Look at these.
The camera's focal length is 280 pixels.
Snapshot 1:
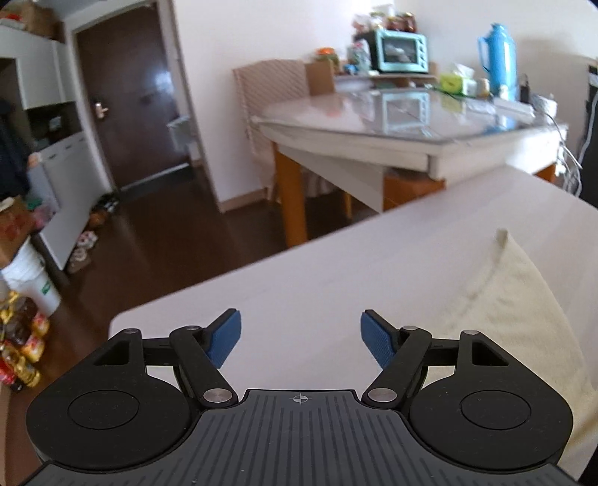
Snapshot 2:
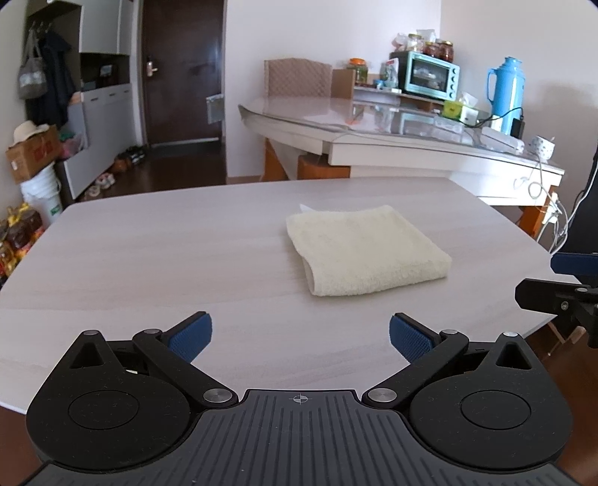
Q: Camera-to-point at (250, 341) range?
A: 20 cm
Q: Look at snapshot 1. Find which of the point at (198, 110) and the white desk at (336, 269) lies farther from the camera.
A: The point at (198, 110)
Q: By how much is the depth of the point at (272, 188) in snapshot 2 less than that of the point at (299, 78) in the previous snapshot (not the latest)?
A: 101 cm
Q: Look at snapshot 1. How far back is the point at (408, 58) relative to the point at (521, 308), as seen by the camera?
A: 130 cm
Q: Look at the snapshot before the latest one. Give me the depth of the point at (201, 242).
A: 166 cm
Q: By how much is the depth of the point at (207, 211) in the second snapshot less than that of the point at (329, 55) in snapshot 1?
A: 109 cm
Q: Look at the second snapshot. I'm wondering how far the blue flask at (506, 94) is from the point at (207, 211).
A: 112 cm
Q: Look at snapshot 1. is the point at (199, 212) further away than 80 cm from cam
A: Yes
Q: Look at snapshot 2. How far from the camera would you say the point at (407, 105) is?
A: 175 cm
